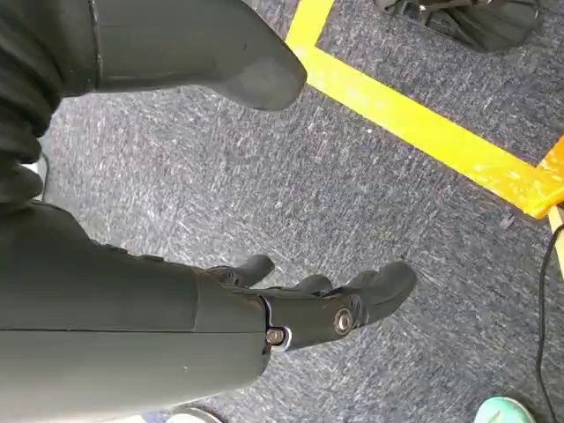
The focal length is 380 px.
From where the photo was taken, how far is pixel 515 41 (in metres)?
0.509

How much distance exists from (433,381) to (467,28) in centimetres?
61.1

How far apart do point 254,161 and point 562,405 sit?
27.75 inches

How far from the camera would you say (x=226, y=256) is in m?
0.916

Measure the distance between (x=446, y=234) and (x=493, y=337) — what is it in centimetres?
19.5

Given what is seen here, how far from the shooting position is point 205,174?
0.893 m

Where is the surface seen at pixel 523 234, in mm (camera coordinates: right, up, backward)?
(374, -36, -562)

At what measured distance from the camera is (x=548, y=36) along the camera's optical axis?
495 mm

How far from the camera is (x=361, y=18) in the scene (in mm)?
629

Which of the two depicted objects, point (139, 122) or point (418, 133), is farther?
point (139, 122)

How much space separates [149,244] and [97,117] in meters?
0.370

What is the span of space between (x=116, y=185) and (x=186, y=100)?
14.21 inches

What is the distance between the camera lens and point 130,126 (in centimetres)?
100.1

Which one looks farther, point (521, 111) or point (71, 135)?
point (71, 135)

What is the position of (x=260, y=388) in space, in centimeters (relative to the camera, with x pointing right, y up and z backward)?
(-5.3, -44.4, -95.8)

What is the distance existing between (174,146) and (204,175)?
0.368 ft

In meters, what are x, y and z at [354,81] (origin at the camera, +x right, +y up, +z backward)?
(0.128, 0.227, -0.659)

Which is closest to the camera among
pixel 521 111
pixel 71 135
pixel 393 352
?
pixel 521 111

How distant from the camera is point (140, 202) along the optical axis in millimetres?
1043

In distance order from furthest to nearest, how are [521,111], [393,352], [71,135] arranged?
[71,135]
[393,352]
[521,111]

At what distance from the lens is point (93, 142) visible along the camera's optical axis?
1100 millimetres

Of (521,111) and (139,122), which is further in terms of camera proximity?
(139,122)

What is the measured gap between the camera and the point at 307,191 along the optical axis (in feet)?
2.483
